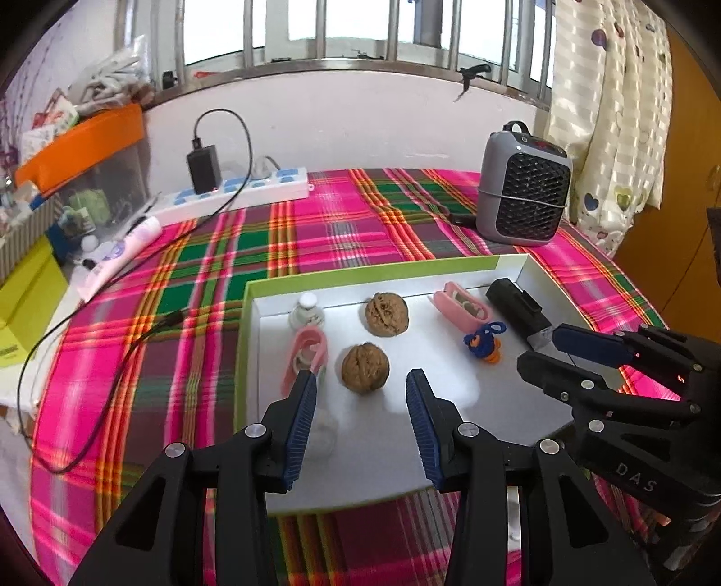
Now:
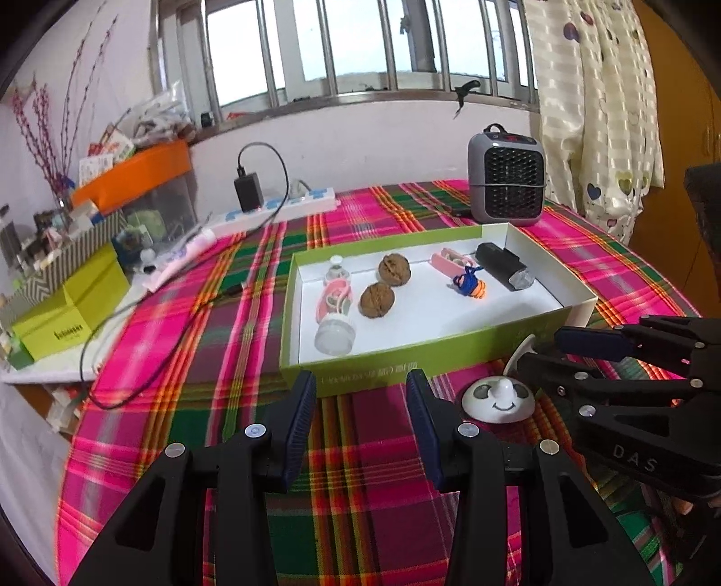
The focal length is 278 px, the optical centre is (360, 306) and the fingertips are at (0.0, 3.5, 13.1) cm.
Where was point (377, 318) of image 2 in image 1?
[365, 394]
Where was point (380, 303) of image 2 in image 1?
[371, 382]
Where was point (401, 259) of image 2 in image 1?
[398, 302]
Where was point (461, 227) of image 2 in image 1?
[469, 251]
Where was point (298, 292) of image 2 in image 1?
[254, 336]
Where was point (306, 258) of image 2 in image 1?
[265, 288]
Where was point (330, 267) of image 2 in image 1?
[299, 305]
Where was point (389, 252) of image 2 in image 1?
[381, 287]
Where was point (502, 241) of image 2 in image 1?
[516, 274]
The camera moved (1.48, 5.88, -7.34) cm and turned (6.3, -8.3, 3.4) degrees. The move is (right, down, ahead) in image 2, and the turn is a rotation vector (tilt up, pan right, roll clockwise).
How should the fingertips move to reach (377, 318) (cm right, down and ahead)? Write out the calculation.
In image 1: (365, 394)
Lens distortion: small
With the camera's turn undone = (365, 394) rotated by (-6.3, 8.3, -3.4) degrees = (413, 429)
Disparity in y = 429 - 318 = 111 px
Pixels from centre = 429 - 306 = 123 px
Depth = (focal length · move down - pixels from centre · move ahead) / disparity = (278 · 5.88 - 123 · (-7.34)) / 111 = (1634.64 - (-902.82)) / 111 = 2537.46 / 111 = 22.9 cm
Right of the camera = (x - centre x) · depth / focal length = (377 - 360) · 22.9 / 278 = 1.4 cm
Down from the camera = (y - centre y) · depth / focal length = (318 - 306) · 22.9 / 278 = 1.0 cm
From the fingertips = (right, down, depth) - fingertips = (1.4, 1.0, 22.9) - (0.0, 3.5, 13.1) = (1.4, -2.5, 9.8) cm
Is that point where the fingertips would close? no
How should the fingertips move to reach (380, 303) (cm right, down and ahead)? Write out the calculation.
In image 1: (371, 382)
Lens distortion: small
With the camera's turn undone = (371, 382) rotated by (-6.3, 8.3, -3.4) degrees = (419, 416)
Disparity in y = 416 - 303 = 113 px
Pixels from centre = 416 - 306 = 110 px
Depth = (focal length · move down - pixels from centre · move ahead) / disparity = (278 · 5.88 - 110 · (-7.34)) / 113 = (1634.64 - (-807.4)) / 113 = 2442.04 / 113 = 21.6 cm
Right of the camera = (x - centre x) · depth / focal length = (380 - 360) · 21.6 / 278 = 1.6 cm
Down from the camera = (y - centre y) · depth / focal length = (303 - 306) · 21.6 / 278 = -0.2 cm
From the fingertips = (right, down, depth) - fingertips = (1.6, -0.2, 21.6) - (0.0, 3.5, 13.1) = (1.6, -3.7, 8.5) cm
Is that point where the fingertips would close? no
